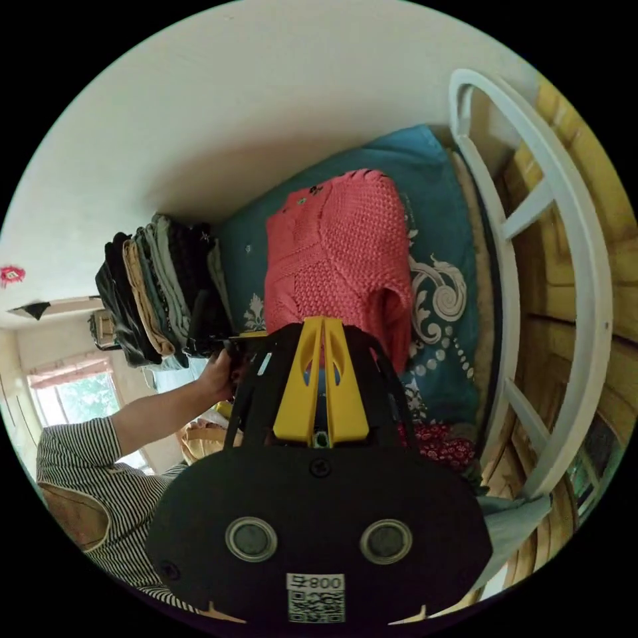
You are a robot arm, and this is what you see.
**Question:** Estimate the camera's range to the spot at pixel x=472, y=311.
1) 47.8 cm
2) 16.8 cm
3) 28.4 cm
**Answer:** 3

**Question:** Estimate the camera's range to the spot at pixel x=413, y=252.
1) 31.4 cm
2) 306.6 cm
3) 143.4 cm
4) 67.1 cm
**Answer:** 1

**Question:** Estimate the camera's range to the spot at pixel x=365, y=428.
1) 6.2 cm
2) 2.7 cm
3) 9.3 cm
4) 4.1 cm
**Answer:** 1

